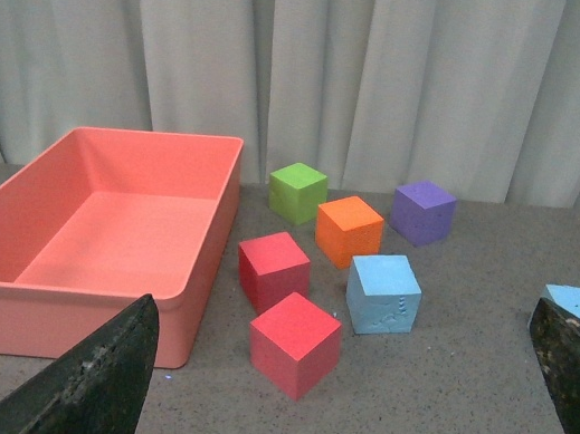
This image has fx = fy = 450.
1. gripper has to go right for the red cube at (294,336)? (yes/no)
No.
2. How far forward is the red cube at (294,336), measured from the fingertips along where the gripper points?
Estimated 206 mm.
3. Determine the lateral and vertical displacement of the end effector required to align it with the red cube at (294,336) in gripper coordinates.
The gripper should go 15 mm to the left and 202 mm down.
